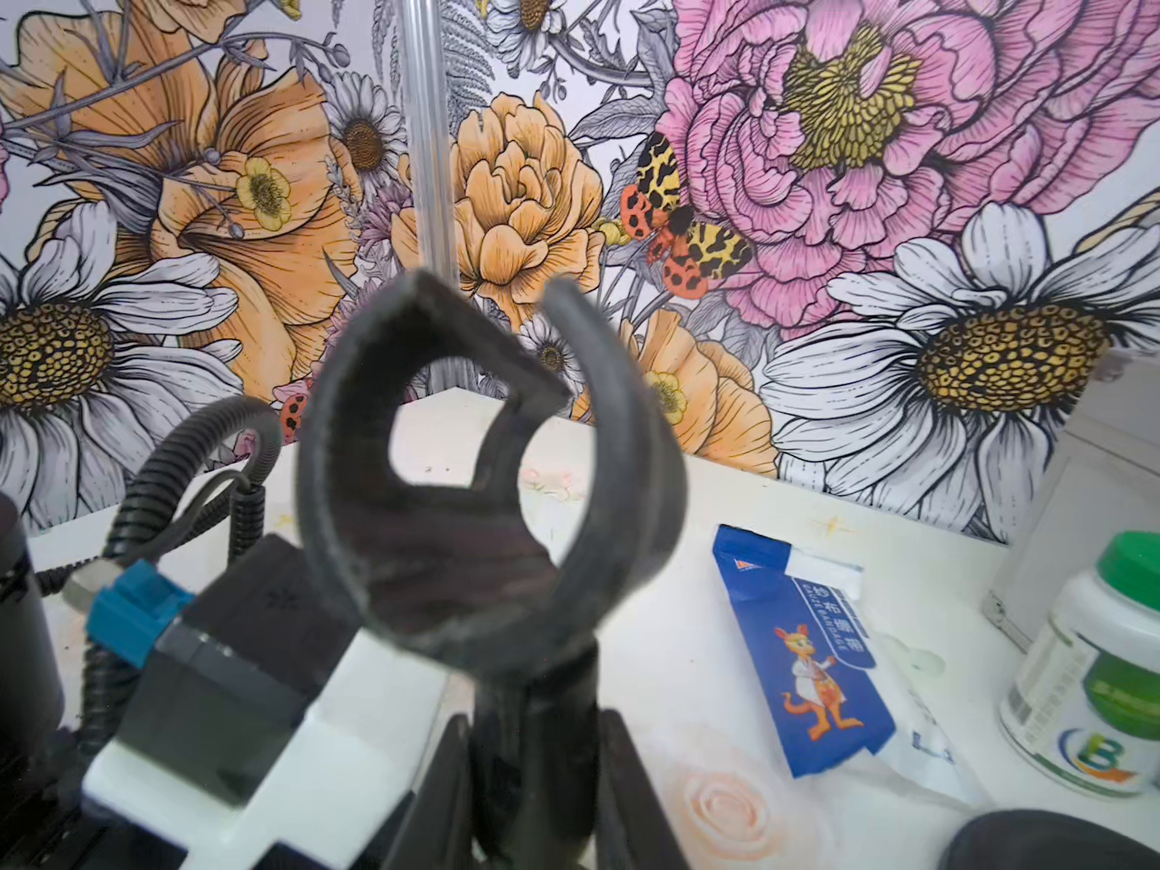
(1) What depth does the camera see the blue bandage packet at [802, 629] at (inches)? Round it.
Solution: 10 in
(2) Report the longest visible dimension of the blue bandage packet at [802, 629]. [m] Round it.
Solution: 0.13 m
